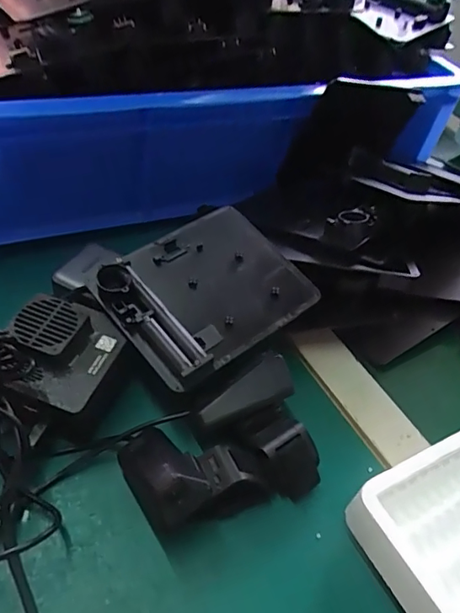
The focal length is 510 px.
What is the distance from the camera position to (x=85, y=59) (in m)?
0.433

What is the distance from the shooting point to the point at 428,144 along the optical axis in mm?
611

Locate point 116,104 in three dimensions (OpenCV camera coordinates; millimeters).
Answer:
(-85, -150, 403)

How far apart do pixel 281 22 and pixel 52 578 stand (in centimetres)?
49.4

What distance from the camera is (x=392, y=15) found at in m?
0.615

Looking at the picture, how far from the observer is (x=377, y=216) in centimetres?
43.0

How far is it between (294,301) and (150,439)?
140 millimetres

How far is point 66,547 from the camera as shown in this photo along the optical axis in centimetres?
28.7

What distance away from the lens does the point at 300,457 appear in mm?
319

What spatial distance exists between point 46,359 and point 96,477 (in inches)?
3.15

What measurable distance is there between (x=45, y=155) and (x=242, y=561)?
12.82 inches

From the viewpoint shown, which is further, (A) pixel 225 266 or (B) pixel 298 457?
(A) pixel 225 266

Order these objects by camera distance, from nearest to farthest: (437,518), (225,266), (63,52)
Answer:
(437,518) < (225,266) < (63,52)

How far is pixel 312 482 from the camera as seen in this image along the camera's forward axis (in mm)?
322

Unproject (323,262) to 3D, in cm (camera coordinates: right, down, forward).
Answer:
(7.3, -3.3, 39.7)

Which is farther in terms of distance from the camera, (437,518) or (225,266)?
(225,266)

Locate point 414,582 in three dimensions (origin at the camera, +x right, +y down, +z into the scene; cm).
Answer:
(9.9, 14.9, 25.8)

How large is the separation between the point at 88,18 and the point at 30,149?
11.3 centimetres

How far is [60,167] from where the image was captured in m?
0.422

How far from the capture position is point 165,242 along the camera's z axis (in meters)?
0.381

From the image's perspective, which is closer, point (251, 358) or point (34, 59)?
point (251, 358)

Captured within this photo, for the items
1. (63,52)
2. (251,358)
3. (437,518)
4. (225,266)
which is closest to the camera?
(437,518)

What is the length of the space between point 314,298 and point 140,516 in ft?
0.625
